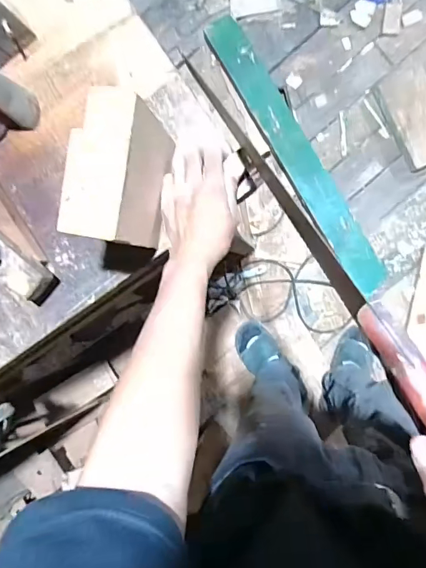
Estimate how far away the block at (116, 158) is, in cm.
43.4
